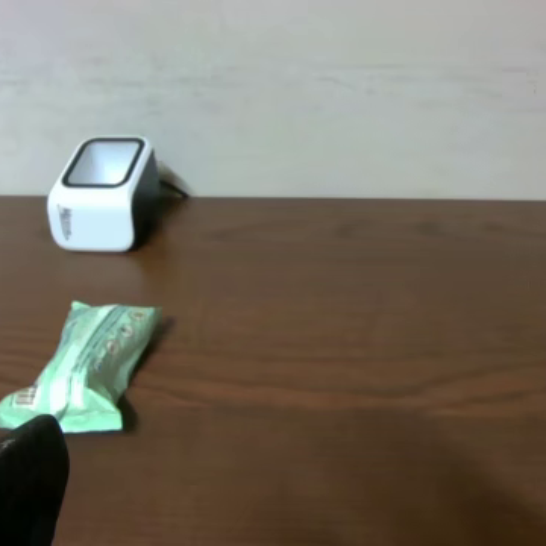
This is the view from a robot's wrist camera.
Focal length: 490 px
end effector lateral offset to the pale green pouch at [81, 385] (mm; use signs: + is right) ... -130
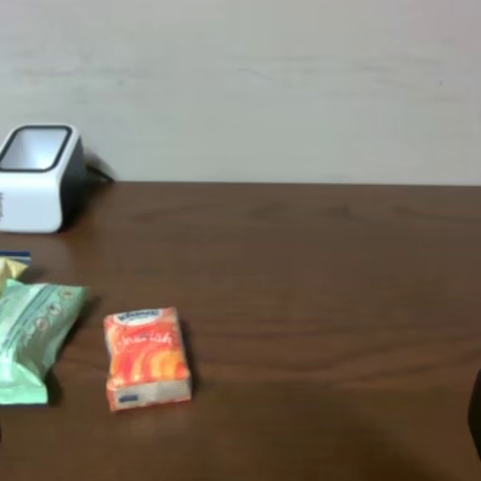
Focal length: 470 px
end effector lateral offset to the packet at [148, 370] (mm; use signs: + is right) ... -47
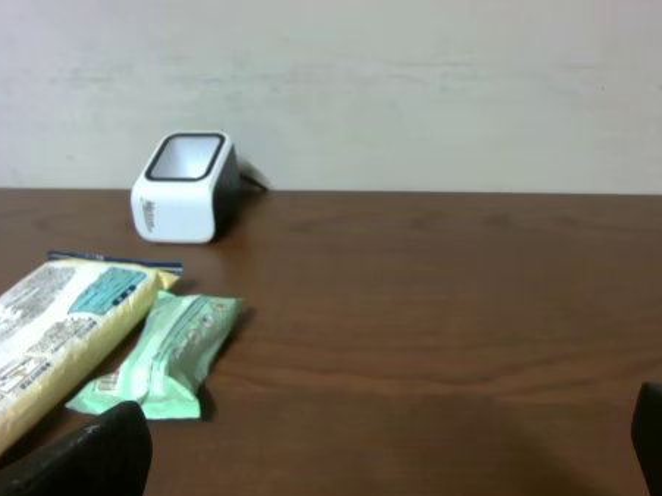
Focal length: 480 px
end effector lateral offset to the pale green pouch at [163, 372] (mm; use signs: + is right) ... -130
